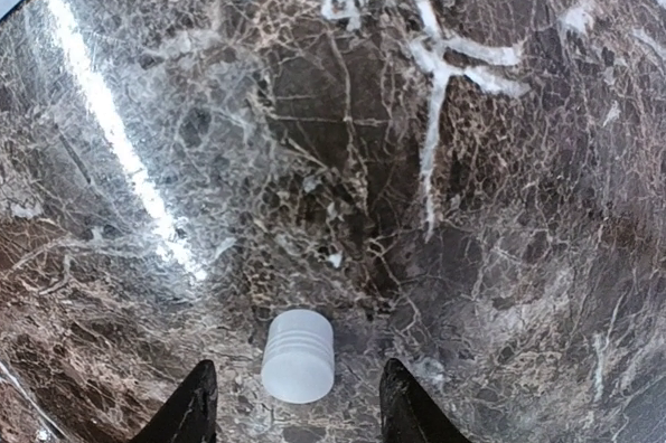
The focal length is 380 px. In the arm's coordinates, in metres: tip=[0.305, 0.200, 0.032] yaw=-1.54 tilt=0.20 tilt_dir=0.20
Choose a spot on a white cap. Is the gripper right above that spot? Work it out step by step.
White cap: pixel (299, 358)
Spot straight below the gripper: (298, 378)
Offset right in the picture ≈ 0.000 m
Offset up in the picture ≈ 0.008 m
Picture right, in the arm's axes = (cos(yaw), sin(yaw)) = (cos(-1.54), sin(-1.54)) = (0.031, -1.000)
Picture up, in the arm's axes = (-sin(yaw), cos(yaw)) = (1.000, 0.031)
Move = offset right × picture right + offset up × picture up = 0.000 × (0.031, -1.000) + 0.008 × (1.000, 0.031) = (0.008, 0.000) m
Target = tip + move = (0.305, 0.200) + (0.008, 0.000) = (0.313, 0.200) m
Distance to move = √(0.008² + 0.000²) = 0.008 m
Lined up (within 0.02 m)? 0.008 < 0.02, so yes
